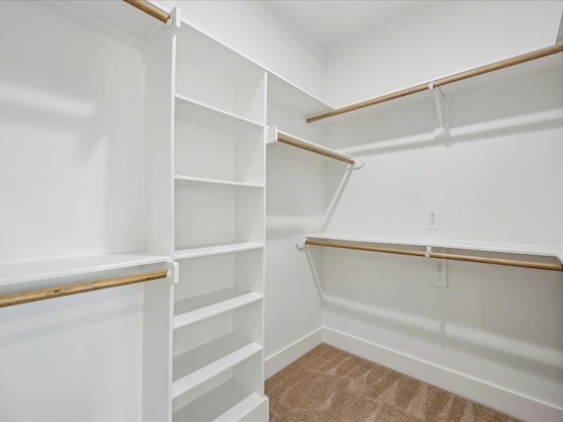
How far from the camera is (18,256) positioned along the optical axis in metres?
1.03

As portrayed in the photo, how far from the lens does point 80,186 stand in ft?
3.81

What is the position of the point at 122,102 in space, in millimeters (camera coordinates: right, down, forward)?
(-720, -495, 1263)

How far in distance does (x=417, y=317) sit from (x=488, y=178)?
1.06 metres

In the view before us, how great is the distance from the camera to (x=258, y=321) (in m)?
1.55

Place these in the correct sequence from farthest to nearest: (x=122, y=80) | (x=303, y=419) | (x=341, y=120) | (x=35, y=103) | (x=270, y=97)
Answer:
(x=341, y=120), (x=270, y=97), (x=303, y=419), (x=122, y=80), (x=35, y=103)

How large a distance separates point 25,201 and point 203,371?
1029 mm

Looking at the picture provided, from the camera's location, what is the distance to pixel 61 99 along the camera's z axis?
1114 millimetres

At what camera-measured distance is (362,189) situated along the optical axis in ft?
7.21

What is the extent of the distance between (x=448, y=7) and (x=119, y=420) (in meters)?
3.04

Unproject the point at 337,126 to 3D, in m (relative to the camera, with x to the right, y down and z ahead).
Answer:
(0.51, -0.75, 2.37)

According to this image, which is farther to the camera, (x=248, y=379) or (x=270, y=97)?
(x=270, y=97)

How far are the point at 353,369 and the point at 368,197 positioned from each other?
1.31 meters

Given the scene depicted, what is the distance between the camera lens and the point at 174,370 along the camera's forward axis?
134 centimetres

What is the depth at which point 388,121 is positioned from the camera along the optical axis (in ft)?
6.73

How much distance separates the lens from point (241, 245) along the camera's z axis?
1521 millimetres

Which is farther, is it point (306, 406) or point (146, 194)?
point (306, 406)

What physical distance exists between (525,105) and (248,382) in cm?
228

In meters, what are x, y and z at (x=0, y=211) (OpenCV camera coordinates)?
(-0.98, 0.00, 0.99)

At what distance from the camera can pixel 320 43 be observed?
2.40m

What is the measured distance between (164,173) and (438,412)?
6.55 feet

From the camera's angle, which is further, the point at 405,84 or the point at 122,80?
the point at 405,84

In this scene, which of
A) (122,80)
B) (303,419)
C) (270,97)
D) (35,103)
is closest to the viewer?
(35,103)
